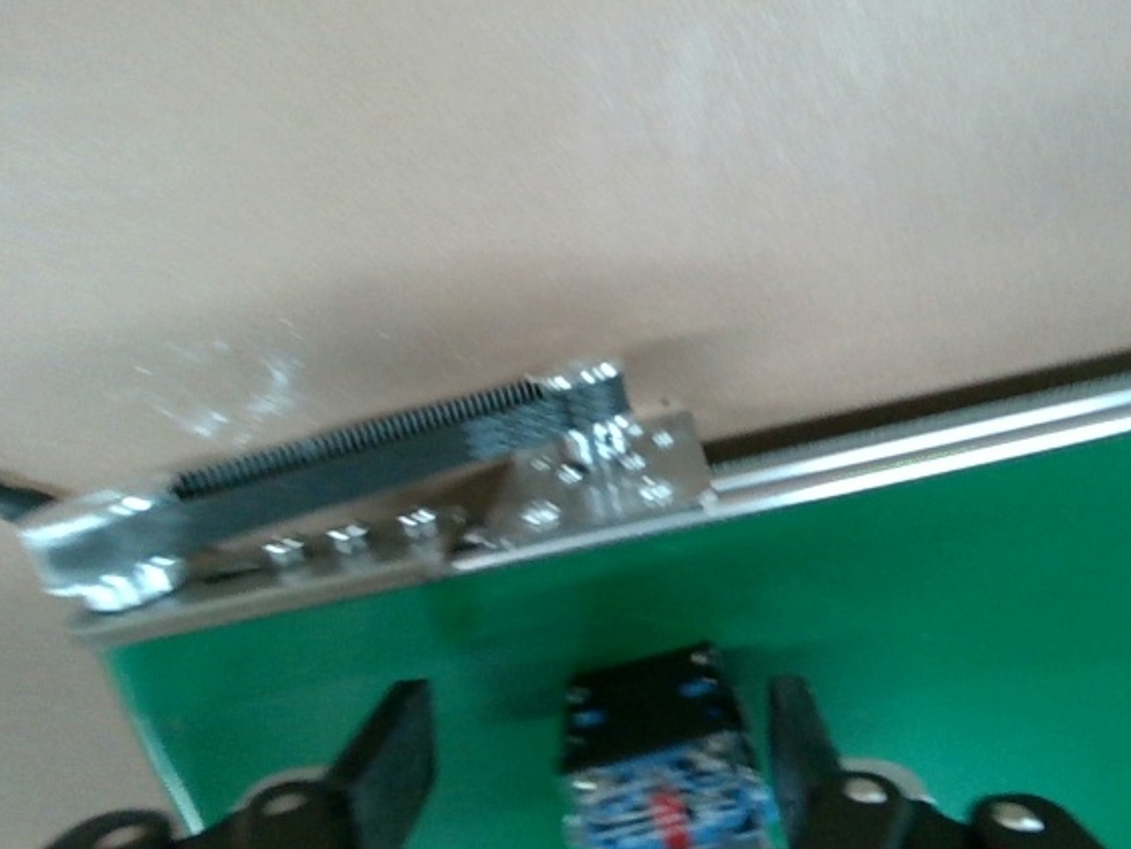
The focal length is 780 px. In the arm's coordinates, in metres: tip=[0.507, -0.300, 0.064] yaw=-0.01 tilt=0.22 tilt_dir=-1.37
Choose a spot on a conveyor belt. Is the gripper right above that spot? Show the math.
Conveyor belt: at (1009, 589)
Spot straight below the gripper: (602, 711)
Offset right in the picture ~ 0.087 m
Offset up in the picture ~ 0.023 m
Picture right, in the arm's axes = (cos(yaw), sin(yaw)) = (cos(-0.01), sin(-0.01)) = (1.000, -0.010)
Picture up, in the arm's axes = (-sin(yaw), cos(yaw)) = (0.010, 1.000)
Move = offset right * picture right + offset up * picture up = 0.087 * (1.000, -0.010) + 0.023 * (0.010, 1.000) = (0.087, 0.022) m
Target = tip + move = (0.507, -0.300) + (0.087, 0.022) = (0.594, -0.278) m
Length of the move = sqrt(0.087**2 + 0.022**2) = 0.090 m
Lined up (within 0.02 m)? 0.090 >= 0.02, so no
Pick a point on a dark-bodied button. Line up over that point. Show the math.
Dark-bodied button: at (654, 761)
Spot straight below the gripper: (602, 711)
Offset right in the picture ~ 0.010 m
Offset up in the picture ~ 0.006 m, after correcting for the viewing angle (in raw pixels, the point is below the landing spot)
Picture right, in the arm's axes = (cos(yaw), sin(yaw)) = (cos(-0.01), sin(-0.01)) = (1.000, -0.010)
Picture up, in the arm's axes = (-sin(yaw), cos(yaw)) = (0.010, 1.000)
Move = offset right * picture right + offset up * picture up = 0.010 * (1.000, -0.010) + 0.006 * (0.010, 1.000) = (0.010, 0.006) m
Target = tip + move = (0.507, -0.300) + (0.010, 0.006) = (0.517, -0.294) m
Length of the move = sqrt(0.010**2 + 0.006**2) = 0.012 m
Already lined up (within 0.02 m)? 0.012 < 0.02, so yes
